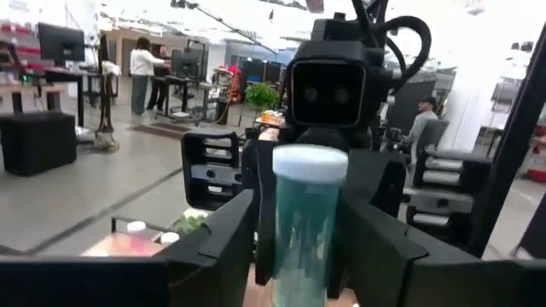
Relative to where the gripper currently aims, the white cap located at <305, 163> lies 0.0 cm right and 2.2 cm up.
